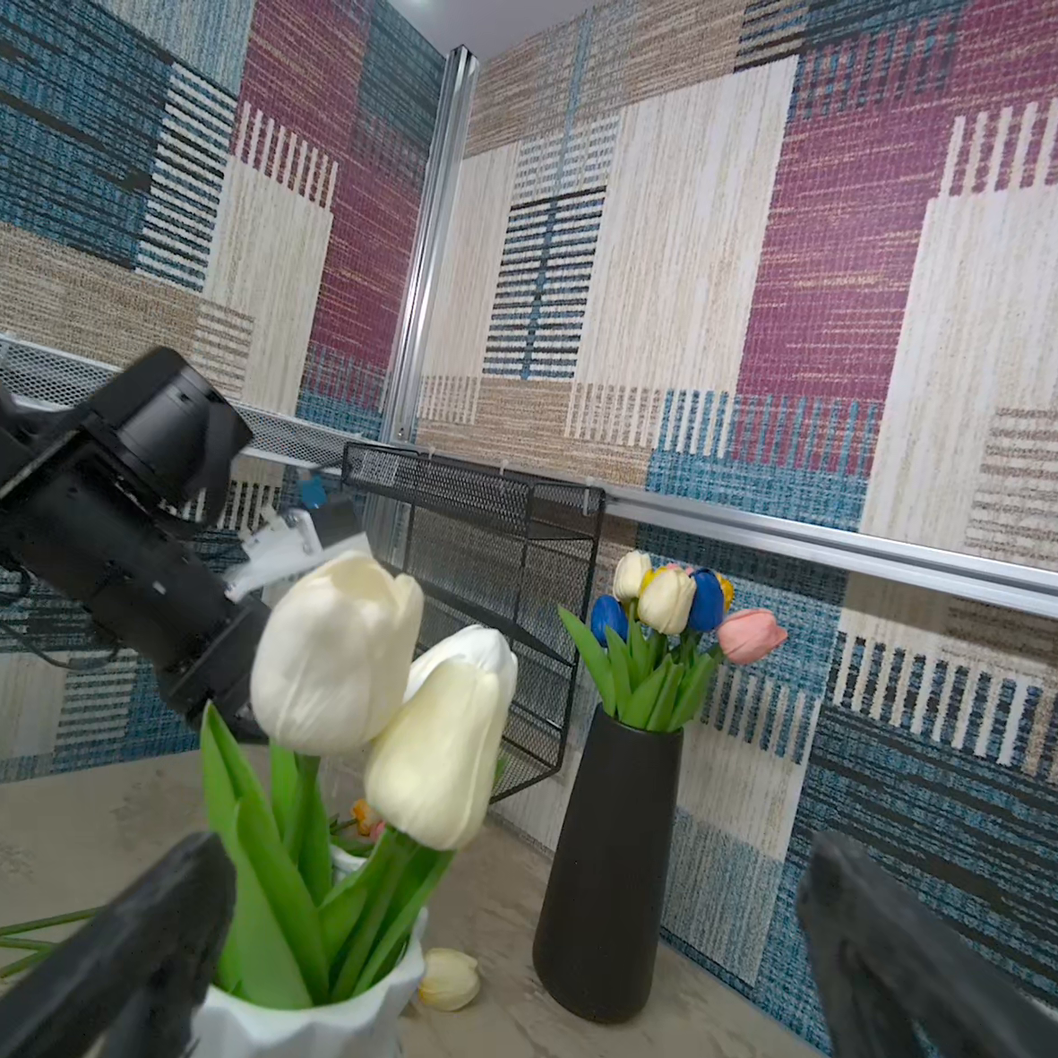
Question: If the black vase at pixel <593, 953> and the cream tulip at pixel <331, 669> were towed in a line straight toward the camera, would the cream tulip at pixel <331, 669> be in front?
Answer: yes

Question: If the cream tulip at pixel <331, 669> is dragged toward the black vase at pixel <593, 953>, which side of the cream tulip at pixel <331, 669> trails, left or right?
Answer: left

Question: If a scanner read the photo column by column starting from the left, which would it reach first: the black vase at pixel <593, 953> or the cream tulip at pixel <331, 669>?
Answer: the cream tulip

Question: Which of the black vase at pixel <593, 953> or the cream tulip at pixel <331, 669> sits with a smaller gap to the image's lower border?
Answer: the black vase

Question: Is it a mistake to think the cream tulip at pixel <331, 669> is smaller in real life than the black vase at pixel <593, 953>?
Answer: no

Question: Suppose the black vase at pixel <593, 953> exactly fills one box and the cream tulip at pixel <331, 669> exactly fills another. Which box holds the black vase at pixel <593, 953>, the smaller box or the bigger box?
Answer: the bigger box

